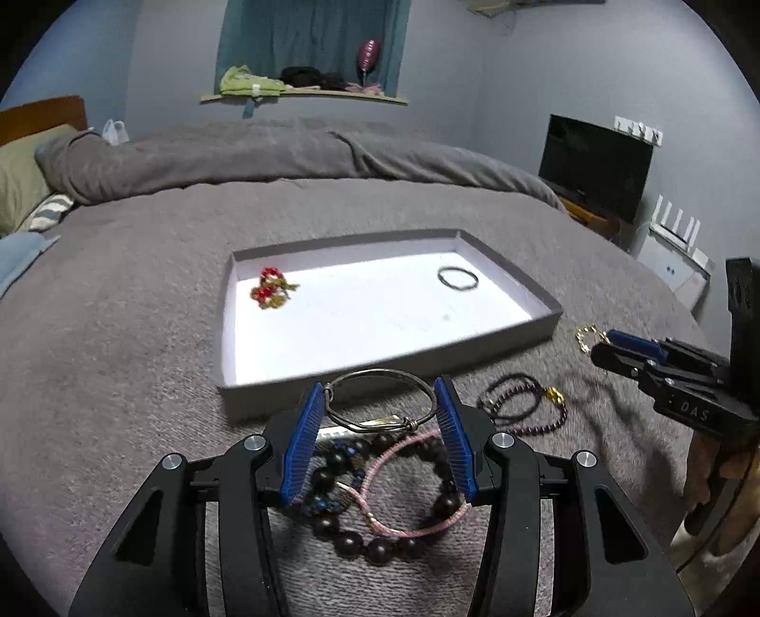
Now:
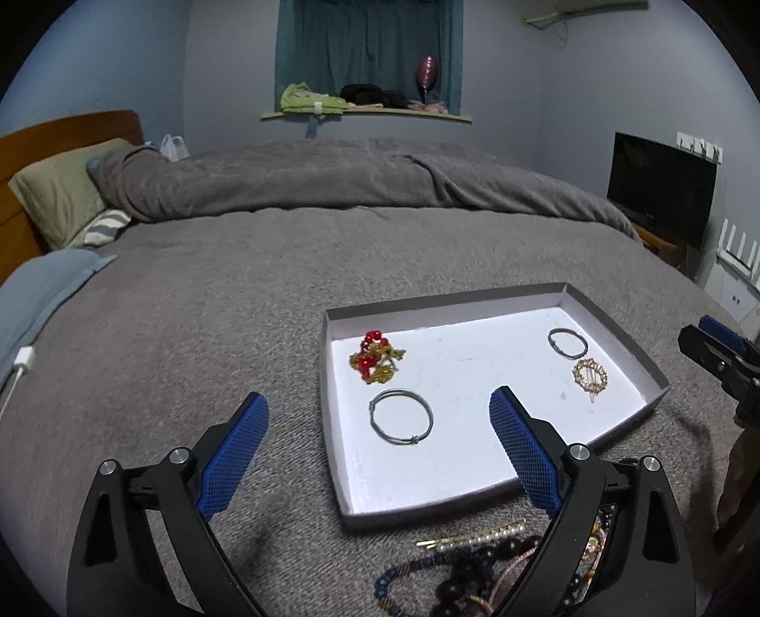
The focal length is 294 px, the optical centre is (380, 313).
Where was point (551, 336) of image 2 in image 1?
[440, 272]
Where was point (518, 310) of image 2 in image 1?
[411, 253]
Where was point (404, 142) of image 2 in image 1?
[333, 121]
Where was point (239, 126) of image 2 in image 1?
[178, 109]
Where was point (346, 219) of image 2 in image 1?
[267, 189]
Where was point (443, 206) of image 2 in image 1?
[361, 177]
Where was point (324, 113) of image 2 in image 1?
[261, 95]
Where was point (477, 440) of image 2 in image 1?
[355, 350]
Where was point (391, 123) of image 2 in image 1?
[327, 104]
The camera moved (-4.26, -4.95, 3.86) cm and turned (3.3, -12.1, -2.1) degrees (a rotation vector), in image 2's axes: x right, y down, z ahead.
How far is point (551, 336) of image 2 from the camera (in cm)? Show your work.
Same point in image 1: (440, 272)
Lens distortion: too large to triangulate
Depth by eye ≈ 28.0 cm
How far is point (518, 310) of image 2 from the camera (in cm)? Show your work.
Same point in image 1: (411, 253)
Lens distortion: too large to triangulate
Depth by eye ≈ 31.5 cm
